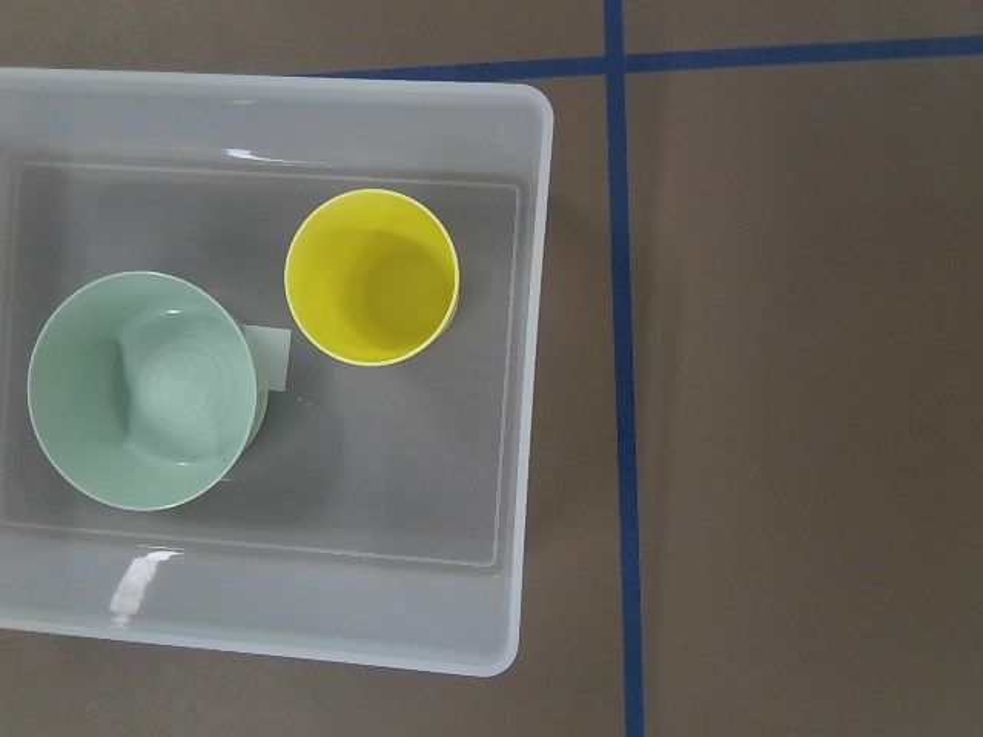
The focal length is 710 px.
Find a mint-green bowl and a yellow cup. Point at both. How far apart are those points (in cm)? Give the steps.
Mint-green bowl: at (148, 387), depth ≈ 39.8 cm
Yellow cup: at (370, 275), depth ≈ 38.4 cm
Offset in the image plane ≈ 14.0 cm
Depth offset = 39.8 - 38.4 = 1.4 cm
Straight-line distance = √(offset in the image plane² + depth offset²) = √(14.0² + 1.4²) = 14.1 cm
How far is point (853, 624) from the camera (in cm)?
37.5
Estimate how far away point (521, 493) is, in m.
0.29
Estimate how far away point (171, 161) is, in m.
0.40
